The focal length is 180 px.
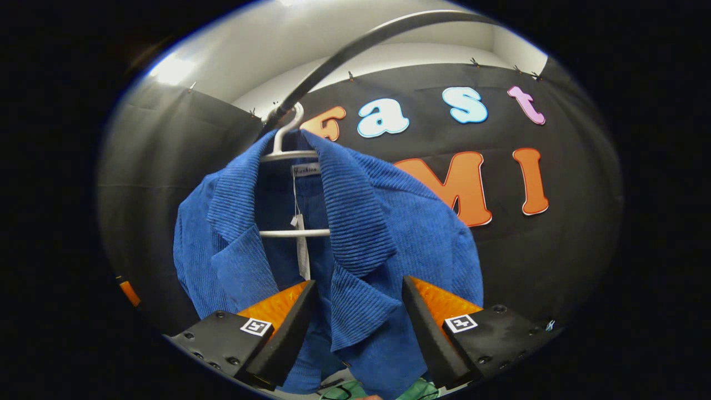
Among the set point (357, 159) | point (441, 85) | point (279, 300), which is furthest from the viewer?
point (441, 85)

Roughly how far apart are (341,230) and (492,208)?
2.249 ft

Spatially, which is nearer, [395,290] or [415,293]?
[415,293]

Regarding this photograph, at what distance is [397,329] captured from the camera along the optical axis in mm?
139

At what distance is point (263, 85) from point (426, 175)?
9.062ft

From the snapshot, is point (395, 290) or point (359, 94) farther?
point (359, 94)

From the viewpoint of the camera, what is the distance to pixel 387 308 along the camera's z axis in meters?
0.134

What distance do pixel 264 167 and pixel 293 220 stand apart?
85 mm

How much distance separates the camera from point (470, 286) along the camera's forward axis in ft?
0.493

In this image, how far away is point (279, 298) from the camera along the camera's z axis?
0.355ft

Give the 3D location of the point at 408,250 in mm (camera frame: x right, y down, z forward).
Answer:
(52, 53, 171)

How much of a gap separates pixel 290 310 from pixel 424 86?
1.055 metres

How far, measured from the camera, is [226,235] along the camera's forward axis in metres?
0.142

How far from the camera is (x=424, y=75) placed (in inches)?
27.35

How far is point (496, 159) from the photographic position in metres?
0.558

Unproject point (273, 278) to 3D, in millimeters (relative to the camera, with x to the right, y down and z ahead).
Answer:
(-82, 81, 146)

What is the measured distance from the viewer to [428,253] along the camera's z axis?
167mm

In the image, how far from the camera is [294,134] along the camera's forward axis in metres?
0.210

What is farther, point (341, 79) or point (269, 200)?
point (341, 79)

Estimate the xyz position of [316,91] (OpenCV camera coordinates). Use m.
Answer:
(-0.280, -0.869, 0.970)

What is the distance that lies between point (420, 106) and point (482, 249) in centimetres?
77.5

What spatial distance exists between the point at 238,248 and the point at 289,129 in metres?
0.173

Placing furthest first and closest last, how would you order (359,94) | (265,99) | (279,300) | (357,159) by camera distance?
1. (265,99)
2. (359,94)
3. (357,159)
4. (279,300)
